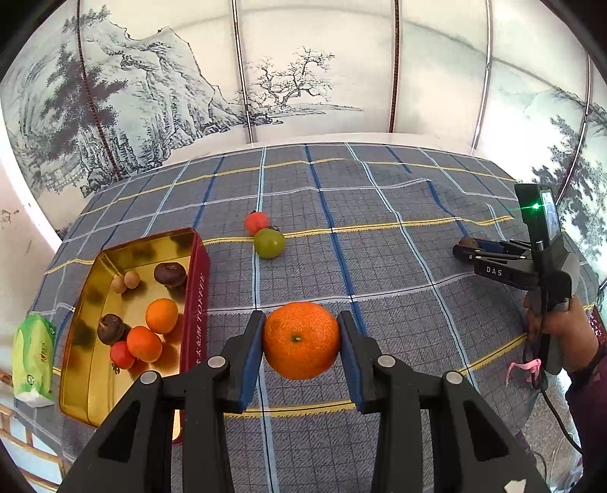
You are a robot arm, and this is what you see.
I need to know which of the green fruit and the large orange mandarin at pixel (300, 332) is farther from the camera.
It would be the green fruit.
If I drew a straight line from the large orange mandarin at pixel (300, 332) to the red tomato at pixel (121, 357), how long would it be (cm)?
That's roughly 21.4 cm.
What's the range from the camera to the red tomato at pixel (121, 357) (cm)?
Its depth is about 17.1 cm.
Find the true width of the green fruit. (in cm)
My estimate is 3.7 cm.
